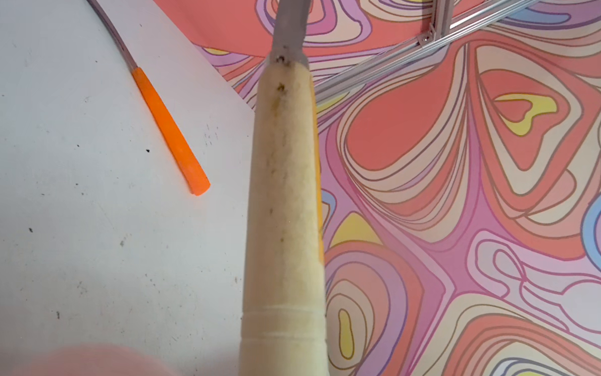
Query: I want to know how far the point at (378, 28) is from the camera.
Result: 757 millimeters
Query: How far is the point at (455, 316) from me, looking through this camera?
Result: 666 millimeters
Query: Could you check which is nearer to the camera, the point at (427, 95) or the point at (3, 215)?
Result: The point at (3, 215)
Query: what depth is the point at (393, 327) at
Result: 692 millimeters
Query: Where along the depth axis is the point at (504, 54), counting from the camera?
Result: 770 millimeters
